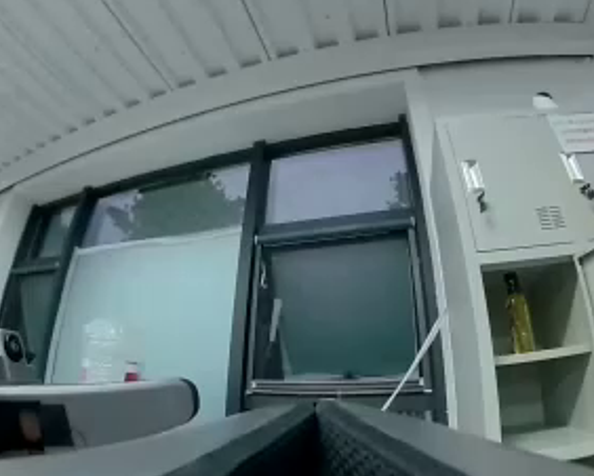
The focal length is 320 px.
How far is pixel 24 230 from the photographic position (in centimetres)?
274.0

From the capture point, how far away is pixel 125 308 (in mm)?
1946

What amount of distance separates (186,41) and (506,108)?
6.098ft

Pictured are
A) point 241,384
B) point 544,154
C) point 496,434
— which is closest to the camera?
point 496,434

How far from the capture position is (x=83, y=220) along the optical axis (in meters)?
2.487

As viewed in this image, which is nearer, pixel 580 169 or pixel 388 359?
pixel 580 169

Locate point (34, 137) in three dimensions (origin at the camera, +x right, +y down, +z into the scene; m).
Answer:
(-2.480, -0.945, 2.457)

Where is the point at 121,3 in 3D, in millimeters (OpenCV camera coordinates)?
(-1018, -1335, 1445)

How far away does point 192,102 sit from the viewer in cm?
199.0

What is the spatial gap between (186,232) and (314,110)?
114.3 cm

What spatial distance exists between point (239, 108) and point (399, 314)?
60.24 inches

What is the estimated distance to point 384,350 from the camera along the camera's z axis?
4.651 ft

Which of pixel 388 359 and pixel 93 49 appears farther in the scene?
pixel 93 49

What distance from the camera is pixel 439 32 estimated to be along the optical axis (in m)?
1.533

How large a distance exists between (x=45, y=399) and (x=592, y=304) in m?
0.892

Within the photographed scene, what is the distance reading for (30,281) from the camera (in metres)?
2.403

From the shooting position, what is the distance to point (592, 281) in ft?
1.778

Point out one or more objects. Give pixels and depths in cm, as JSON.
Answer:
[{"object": "yellow bottle", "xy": [519, 312], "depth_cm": 64.9}]
